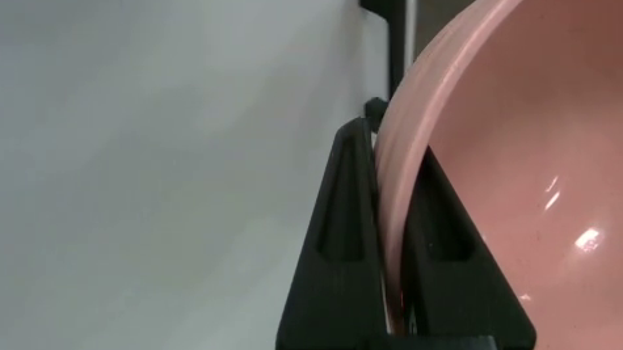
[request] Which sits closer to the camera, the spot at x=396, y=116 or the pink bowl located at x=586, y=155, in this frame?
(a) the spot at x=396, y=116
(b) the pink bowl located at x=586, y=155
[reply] (a) the spot at x=396, y=116
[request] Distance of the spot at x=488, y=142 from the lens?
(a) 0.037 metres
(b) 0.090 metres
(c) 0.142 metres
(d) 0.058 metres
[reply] (c) 0.142 metres
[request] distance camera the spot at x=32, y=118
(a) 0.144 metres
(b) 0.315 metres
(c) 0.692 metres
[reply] (a) 0.144 metres
